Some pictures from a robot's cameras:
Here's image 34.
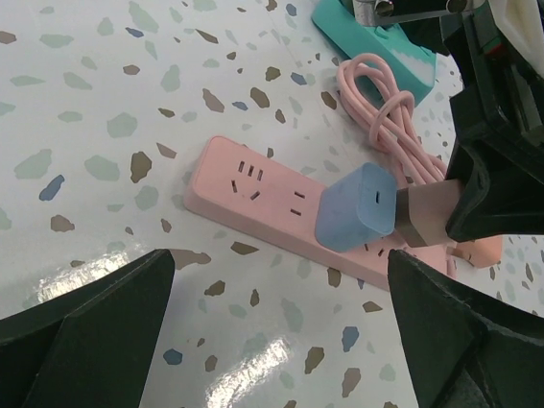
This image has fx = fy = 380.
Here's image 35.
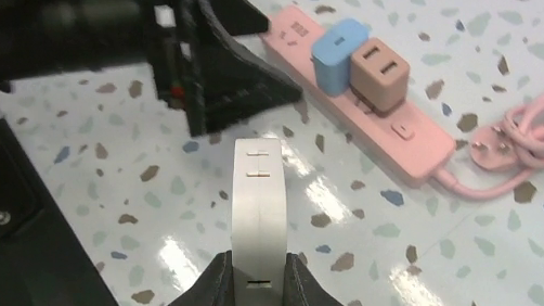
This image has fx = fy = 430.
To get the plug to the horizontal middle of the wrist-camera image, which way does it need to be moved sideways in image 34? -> Left.
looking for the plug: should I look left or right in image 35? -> Right.
